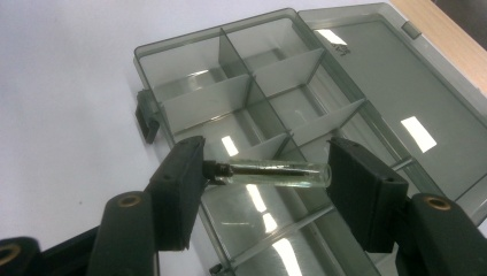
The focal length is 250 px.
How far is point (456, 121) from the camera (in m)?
0.221
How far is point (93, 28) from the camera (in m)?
0.222
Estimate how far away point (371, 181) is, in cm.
6.9
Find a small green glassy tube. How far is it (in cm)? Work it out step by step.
Location: (285, 174)
Edge pixels: (203, 171), (329, 175)
Apparent size = √((329 - 203)² + (175 - 171)²) = 126 px
Actual size ≈ 4.3 cm
Depth = focal length × actual size / apparent size = 250 × 4.3 / 126 = 8.5 cm
